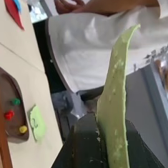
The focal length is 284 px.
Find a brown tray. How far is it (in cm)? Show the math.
Pixel: (6, 89)
Edge pixels: (5, 70), (19, 141)
Apparent span = √((19 − 5)² + (141 − 70)²) = 72 px
True span ≈ 9.2 cm
Depth = focal length × true span / apparent span = 284 × 9.2 / 72 = 36.3 cm
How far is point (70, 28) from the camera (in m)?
0.905
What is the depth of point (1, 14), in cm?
43.7
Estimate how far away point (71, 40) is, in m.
0.902
